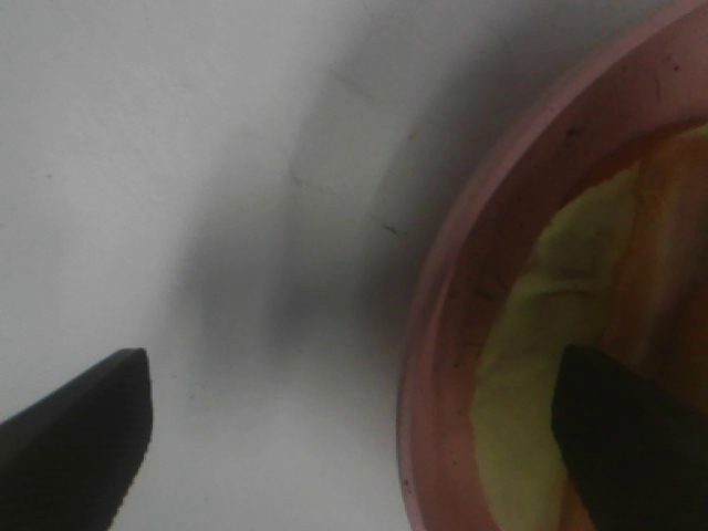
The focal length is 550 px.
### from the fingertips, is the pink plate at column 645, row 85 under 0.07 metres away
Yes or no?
no

